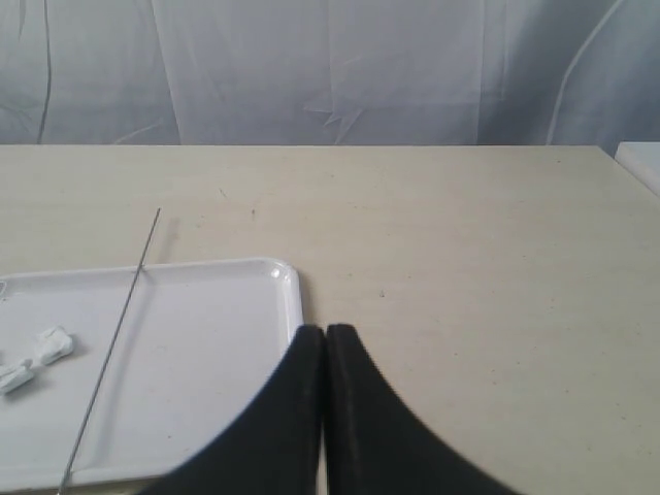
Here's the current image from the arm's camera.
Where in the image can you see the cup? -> This photo doesn't show any cup.
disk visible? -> no
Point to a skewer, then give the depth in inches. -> x=114, y=335, 14.7 in
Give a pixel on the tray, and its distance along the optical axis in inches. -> x=206, y=340, 14.5 in
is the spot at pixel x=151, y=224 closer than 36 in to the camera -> yes
